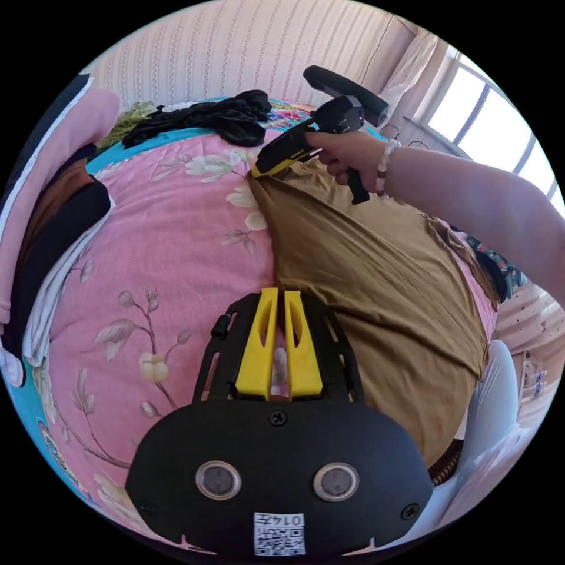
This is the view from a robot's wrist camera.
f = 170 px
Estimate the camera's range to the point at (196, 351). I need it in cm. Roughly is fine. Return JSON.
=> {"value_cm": 12}
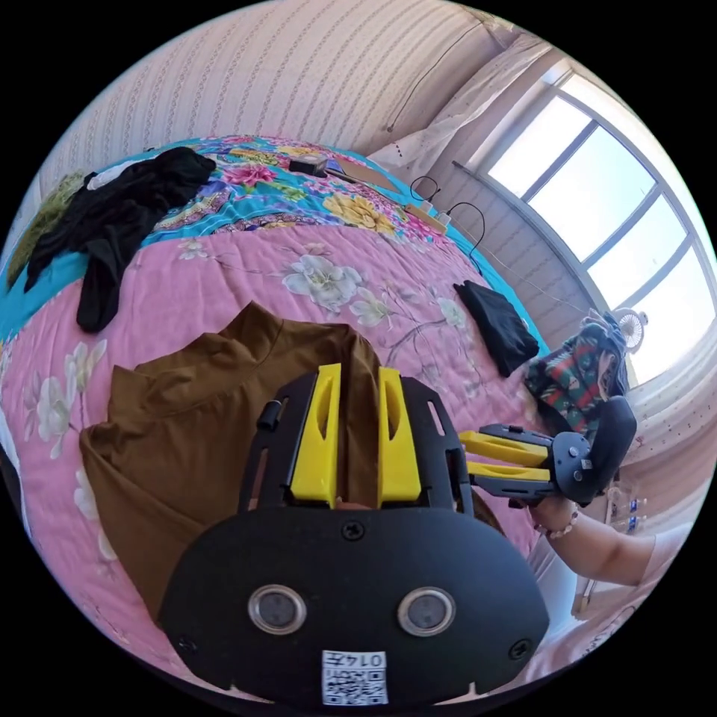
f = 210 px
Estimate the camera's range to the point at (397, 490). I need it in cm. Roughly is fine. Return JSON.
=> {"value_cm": 6}
